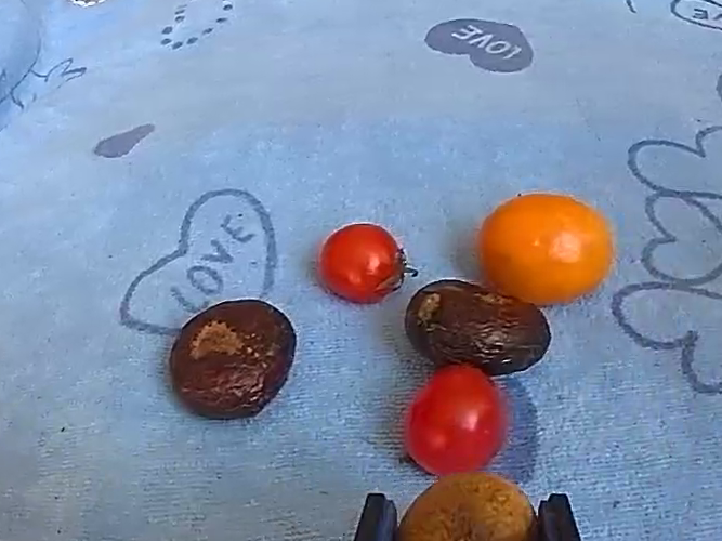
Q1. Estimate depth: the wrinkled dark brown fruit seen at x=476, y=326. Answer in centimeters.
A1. ~17.9 cm

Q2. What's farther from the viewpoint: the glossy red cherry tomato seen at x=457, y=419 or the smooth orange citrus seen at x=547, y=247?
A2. The smooth orange citrus

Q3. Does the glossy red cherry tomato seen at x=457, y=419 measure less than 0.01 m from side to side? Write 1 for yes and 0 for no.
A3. 0

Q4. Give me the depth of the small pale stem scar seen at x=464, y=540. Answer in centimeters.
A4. ~10.9 cm

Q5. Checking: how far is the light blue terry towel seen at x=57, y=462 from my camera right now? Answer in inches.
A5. ~6.8 in

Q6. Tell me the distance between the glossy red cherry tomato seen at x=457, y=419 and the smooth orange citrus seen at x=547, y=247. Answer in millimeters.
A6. ~69 mm

